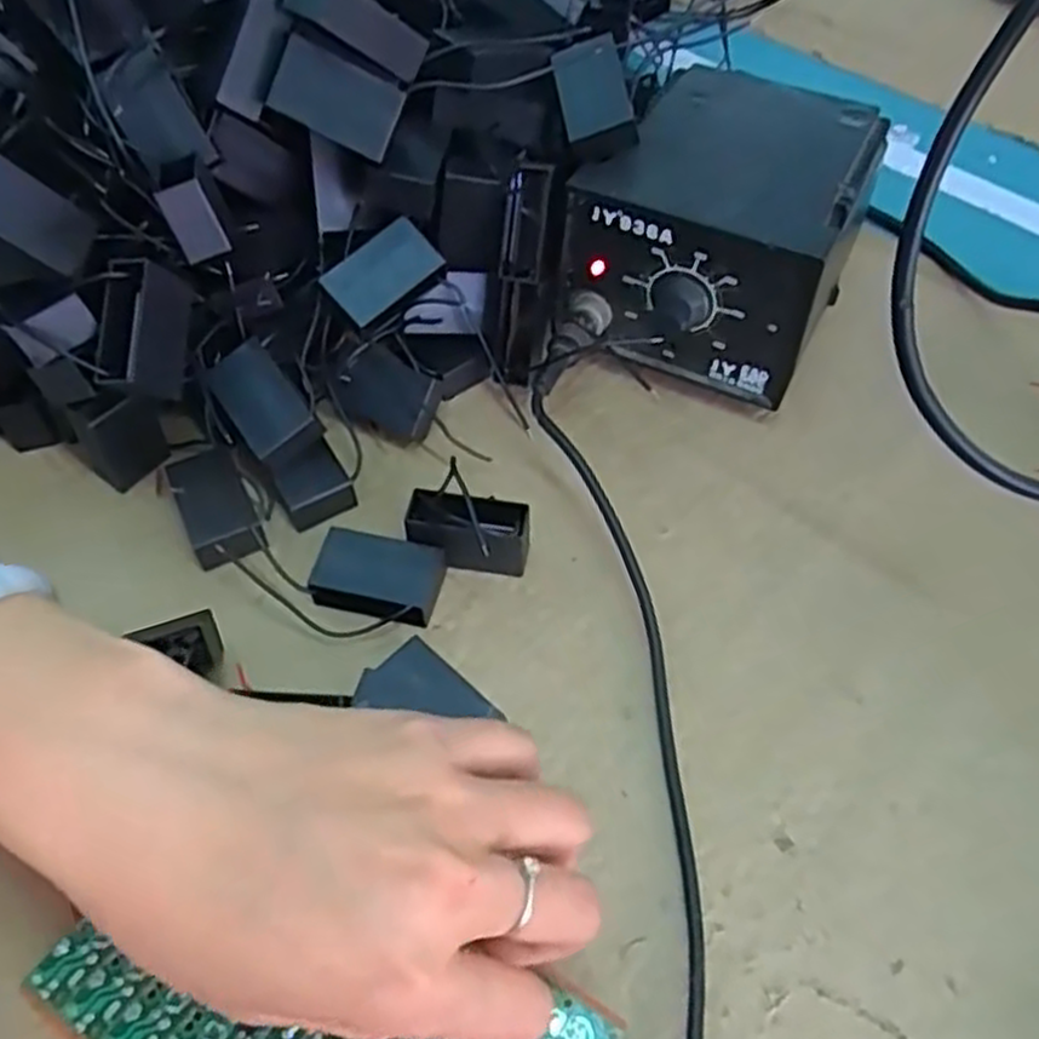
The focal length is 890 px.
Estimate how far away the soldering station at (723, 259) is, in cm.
42.4
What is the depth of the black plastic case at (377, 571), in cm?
35.9
